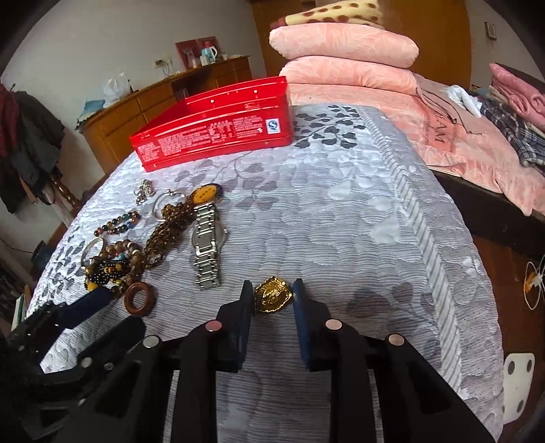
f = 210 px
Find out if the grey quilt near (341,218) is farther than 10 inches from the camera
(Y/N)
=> N
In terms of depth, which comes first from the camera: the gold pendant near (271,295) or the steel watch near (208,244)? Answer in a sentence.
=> Checking the gold pendant near (271,295) against the steel watch near (208,244), the one with less depth is the gold pendant.
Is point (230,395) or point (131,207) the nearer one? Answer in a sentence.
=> Between point (230,395) and point (131,207), the one closer to the camera is point (230,395).
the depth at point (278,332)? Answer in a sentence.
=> By my estimate, point (278,332) is 4.4 inches from the camera.
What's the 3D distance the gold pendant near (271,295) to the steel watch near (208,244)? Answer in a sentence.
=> Taking depth into account, the gold pendant near (271,295) and the steel watch near (208,244) are 2.6 inches apart.
